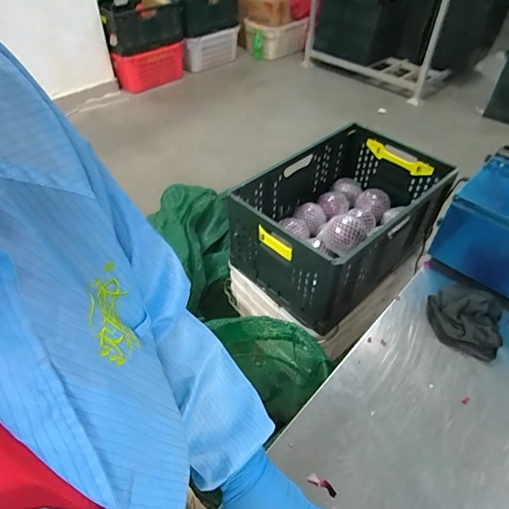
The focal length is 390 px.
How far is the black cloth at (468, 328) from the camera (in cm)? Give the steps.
Opposite edges: (474, 288), (475, 358)
Physical size ~ 13.2 cm
Apparent size = sqrt((475 - 474)**2 + (358 - 288)**2) = 70 px
Depth = focal length * physical size / apparent size = 390 * 13.2 / 70 = 73.5 cm
